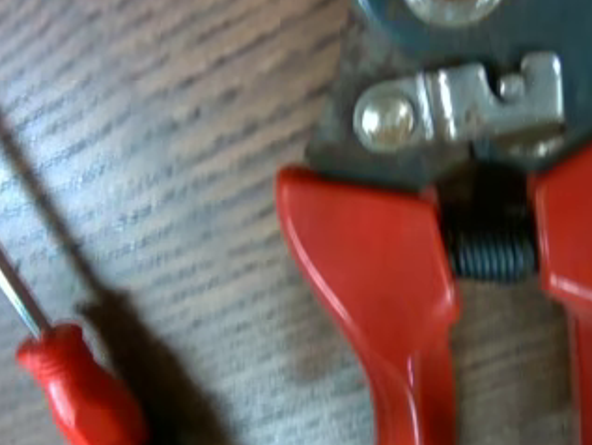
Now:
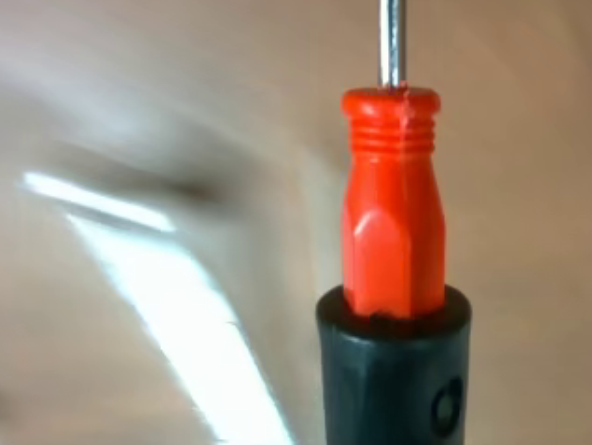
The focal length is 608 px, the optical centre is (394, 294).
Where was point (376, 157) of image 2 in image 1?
moved
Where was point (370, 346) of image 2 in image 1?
moved
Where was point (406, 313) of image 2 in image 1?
moved
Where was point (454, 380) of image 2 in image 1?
on the gripper
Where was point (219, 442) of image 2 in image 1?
out of view
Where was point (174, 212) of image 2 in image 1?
out of view
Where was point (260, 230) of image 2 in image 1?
out of view
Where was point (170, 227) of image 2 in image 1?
out of view
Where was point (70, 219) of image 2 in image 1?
out of view
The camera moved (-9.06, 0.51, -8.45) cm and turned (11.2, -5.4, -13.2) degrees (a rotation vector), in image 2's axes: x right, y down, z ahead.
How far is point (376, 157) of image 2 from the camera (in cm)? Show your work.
Same point in image 1: it moved, so can't triangulate
Depth ≈ 6.8 cm
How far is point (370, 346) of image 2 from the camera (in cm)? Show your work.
Same point in image 1: it moved, so can't triangulate
Depth ≈ 6.9 cm
